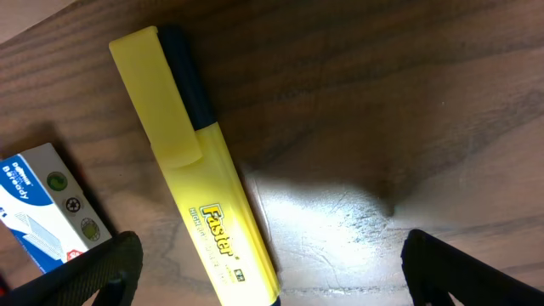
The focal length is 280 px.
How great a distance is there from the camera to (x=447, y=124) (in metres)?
0.094

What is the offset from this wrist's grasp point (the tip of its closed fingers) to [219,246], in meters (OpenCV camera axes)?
(-0.018, 0.001, 0.008)

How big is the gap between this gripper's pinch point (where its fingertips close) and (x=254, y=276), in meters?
0.018

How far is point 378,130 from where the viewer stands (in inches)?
3.82

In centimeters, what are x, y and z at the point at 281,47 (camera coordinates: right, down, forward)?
(0.4, -3.5, 9.1)

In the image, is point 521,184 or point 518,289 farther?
point 521,184

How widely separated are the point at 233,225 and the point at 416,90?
7.8 centimetres

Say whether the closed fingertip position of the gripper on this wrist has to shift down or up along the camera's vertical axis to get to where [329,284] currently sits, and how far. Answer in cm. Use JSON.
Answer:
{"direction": "down", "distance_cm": 2.3}

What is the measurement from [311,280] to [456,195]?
2.66 inches

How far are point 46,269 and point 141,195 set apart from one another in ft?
0.160

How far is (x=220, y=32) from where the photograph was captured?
92 mm

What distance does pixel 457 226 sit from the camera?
0.106 m

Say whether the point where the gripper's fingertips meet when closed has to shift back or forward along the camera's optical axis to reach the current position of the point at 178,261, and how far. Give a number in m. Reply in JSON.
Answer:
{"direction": "forward", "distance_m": 0.029}

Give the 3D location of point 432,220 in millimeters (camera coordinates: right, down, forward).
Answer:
(63, 27, 106)

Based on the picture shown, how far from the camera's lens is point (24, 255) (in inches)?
5.20

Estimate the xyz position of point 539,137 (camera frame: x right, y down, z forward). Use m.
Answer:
(0.091, -0.005, 0.092)

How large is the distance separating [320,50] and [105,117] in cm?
8.4

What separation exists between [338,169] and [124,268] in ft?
0.258

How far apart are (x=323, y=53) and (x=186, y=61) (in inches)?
1.75

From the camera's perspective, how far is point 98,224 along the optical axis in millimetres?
115

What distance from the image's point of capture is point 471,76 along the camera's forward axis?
88 mm

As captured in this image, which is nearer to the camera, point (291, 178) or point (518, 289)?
point (518, 289)

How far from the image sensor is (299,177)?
10.6 cm

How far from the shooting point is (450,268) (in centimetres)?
7.2
